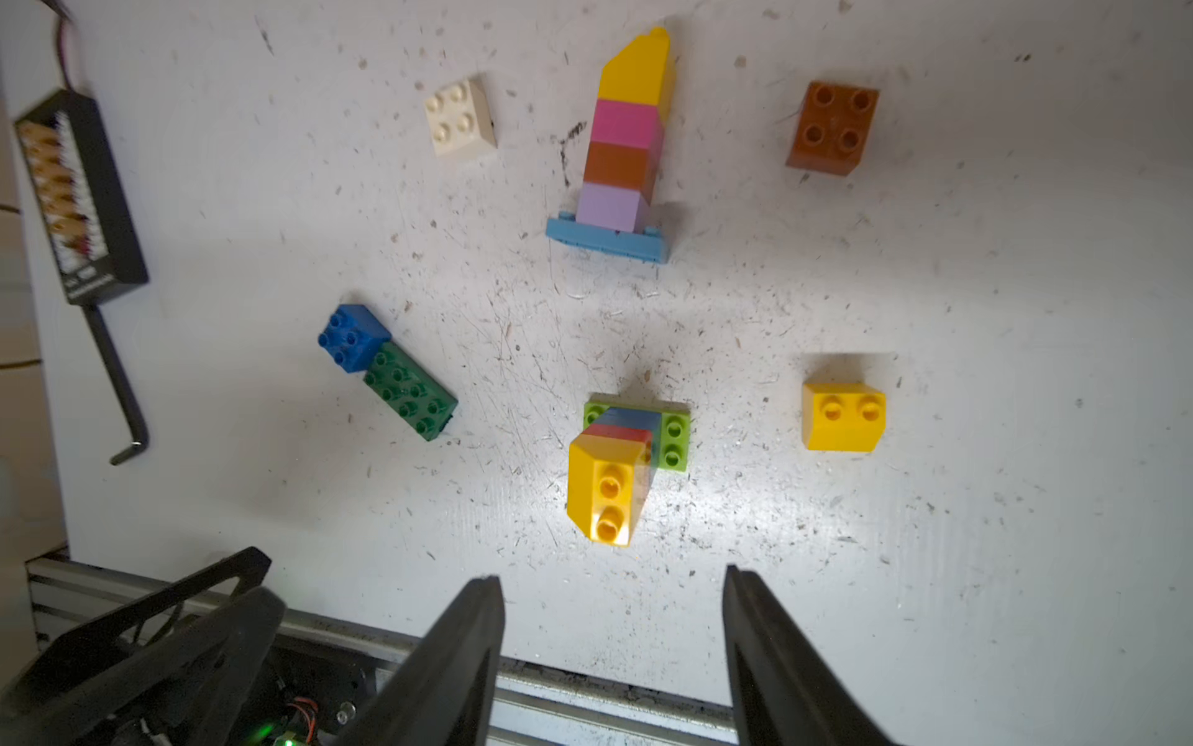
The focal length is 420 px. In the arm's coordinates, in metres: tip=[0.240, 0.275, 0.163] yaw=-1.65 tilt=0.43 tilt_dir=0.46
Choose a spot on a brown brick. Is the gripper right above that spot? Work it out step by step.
Brown brick: at (832, 127)
Where the gripper would land: (667, 435)
Gap right in the image ~ 0.075 m
Gap up in the image ~ 0.145 m
Image right, in the arm's axes = (cos(yaw), sin(yaw)) = (cos(-1.65), sin(-1.65)) = (-0.079, -0.997)
Image up, in the arm's axes = (-sin(yaw), cos(yaw)) = (0.997, -0.079)
Move = gap right * image right + gap up * image up = 0.075 * (-0.079, -0.997) + 0.145 * (0.997, -0.079) = (0.139, -0.086) m
New position = tip + move = (0.240, 0.275) + (0.139, -0.086) = (0.379, 0.189) m
Length of the move = sqrt(0.139**2 + (-0.086)**2) = 0.163 m
Lined up (within 0.02 m)? 0.163 >= 0.02, so no
